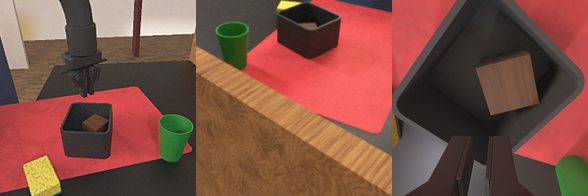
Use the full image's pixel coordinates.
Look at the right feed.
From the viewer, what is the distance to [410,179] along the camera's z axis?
1.052 ft

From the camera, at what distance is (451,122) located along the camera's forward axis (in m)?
0.208

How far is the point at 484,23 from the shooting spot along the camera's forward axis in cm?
20.8

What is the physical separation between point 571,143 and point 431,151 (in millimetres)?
236

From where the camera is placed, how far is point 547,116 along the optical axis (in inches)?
6.35

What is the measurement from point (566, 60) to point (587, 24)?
0.106m

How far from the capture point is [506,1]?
0.125 meters

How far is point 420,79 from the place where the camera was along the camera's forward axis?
0.191 metres

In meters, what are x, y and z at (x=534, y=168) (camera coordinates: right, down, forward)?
(0.081, 0.126, 0.302)

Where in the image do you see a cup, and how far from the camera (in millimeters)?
(579, 178), 238 millimeters

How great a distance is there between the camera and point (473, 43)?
218 millimetres

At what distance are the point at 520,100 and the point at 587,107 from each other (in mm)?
133

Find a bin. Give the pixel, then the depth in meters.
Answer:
[458, 83], 0.240 meters

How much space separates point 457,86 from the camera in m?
0.242

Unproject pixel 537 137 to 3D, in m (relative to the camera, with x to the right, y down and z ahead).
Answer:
(0.078, 0.065, 0.275)

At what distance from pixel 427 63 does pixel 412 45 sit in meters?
0.079

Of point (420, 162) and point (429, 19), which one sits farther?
point (420, 162)

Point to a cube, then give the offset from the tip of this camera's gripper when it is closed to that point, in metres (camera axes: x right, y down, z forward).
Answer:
(507,81), offset (0.023, -0.046, 0.085)
